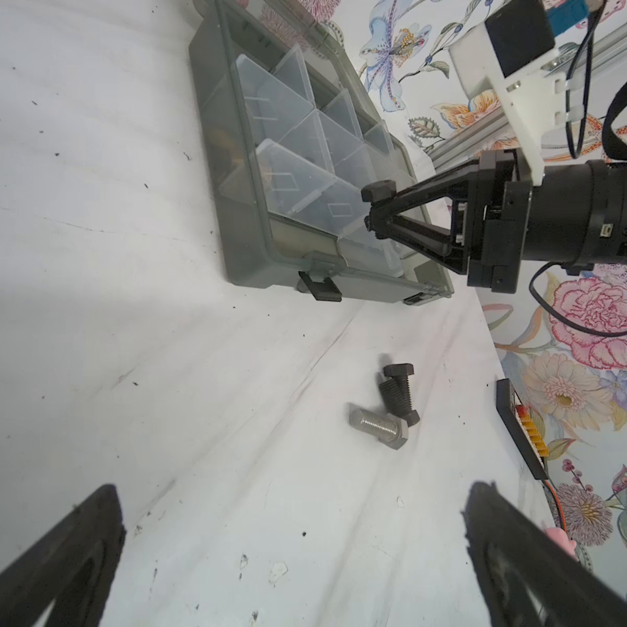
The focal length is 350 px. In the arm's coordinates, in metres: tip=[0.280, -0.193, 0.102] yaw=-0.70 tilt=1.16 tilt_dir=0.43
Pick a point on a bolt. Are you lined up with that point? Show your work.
Bolt: at (385, 427)
Spot straight below the gripper: (139, 512)
Gap right in the picture ≈ 0.179 m
Gap up in the picture ≈ 0.056 m
Picture right, in the arm's axes = (cos(yaw), sin(yaw)) = (cos(-0.70), sin(-0.70)) = (0.765, -0.644)
Picture up, in the arm's axes = (-sin(yaw), cos(yaw)) = (0.644, 0.765)
Move = gap right · picture right + gap up · picture up = 0.179 · (0.765, -0.644) + 0.056 · (0.644, 0.765) = (0.173, -0.072) m
Goal = tip + move = (0.280, -0.193) + (0.173, -0.072) = (0.453, -0.265) m
Length of the move = √(0.173² + (-0.072)²) = 0.187 m
Lined up (within 0.02 m)? 0.187 ≥ 0.02, so no
